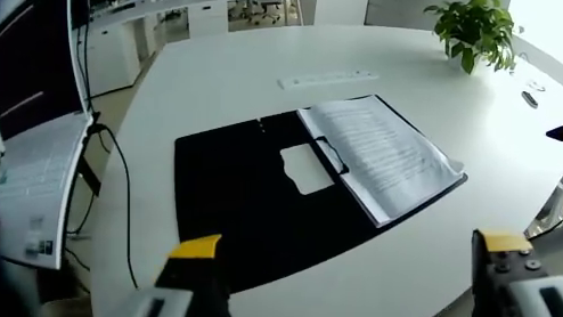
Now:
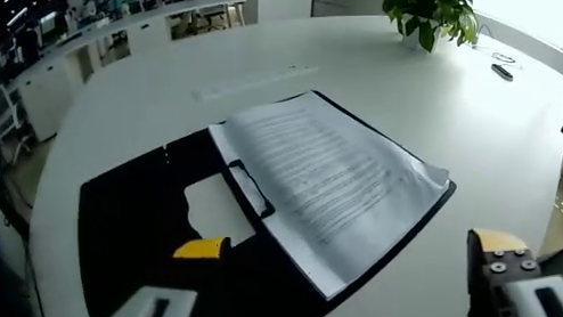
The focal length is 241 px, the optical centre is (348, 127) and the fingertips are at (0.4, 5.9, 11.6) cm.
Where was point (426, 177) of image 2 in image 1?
[448, 166]
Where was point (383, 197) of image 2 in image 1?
[418, 173]
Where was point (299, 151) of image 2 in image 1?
[366, 136]
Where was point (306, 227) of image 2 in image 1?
[369, 182]
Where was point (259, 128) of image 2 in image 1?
[338, 116]
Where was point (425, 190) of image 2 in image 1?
[446, 174]
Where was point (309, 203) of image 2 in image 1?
[372, 168]
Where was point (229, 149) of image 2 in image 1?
[315, 128]
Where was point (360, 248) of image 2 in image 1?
[401, 200]
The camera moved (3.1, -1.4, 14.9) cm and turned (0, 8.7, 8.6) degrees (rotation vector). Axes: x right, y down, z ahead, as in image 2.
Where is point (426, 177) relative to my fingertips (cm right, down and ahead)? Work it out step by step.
Match in image 1: (448, 166)
Lens distortion: small
Without the rotation = (448, 166) rotated by (0, -8.7, -8.6) degrees = (412, 152)
Parallax in y = 152 − 177 = -25 px
Pixels from centre = 152 − 127 = 25 px
Depth = (focal length × move down − pixels from centre × move ahead) / parallax = (241 × (-1.4) − 25 × 14.9) / (-25) = (-337.4 − 372.5) / (-25) = -709.9 / (-25) = 28.4 cm
Right of the camera ≈ 9.8 cm
Down from the camera ≈ 6.2 cm
From the fingertips = (right, down, depth) − fingertips = (9.8, 6.2, 28.4) − (0.4, 5.9, 11.6) = (9.4, 0.3, 16.8) cm
Would the fingertips close on that exact spot? no
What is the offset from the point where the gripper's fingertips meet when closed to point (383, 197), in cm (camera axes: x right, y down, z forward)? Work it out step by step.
Match in image 1: (418, 173)
Lens distortion: small
Without the rotation = (418, 173) rotated by (0, -8.7, -8.6) degrees = (386, 164)
Parallax in y = 164 − 197 = -33 px
Pixels from centre = 164 − 127 = 37 px
Depth = (focal length × move down − pixels from centre × move ahead) / parallax = (241 × (-1.4) − 37 × 14.9) / (-33) = (-337.4 − 551.3) / (-33) = -888.7 / (-33) = 26.9 cm
Right of the camera ≈ 4.1 cm
Down from the camera ≈ 8.1 cm
From the fingertips = (right, down, depth) − fingertips = (4.1, 8.1, 26.9) − (0.4, 5.9, 11.6) = (3.7, 2.2, 15.3) cm
Would the fingertips close on that exact spot? no
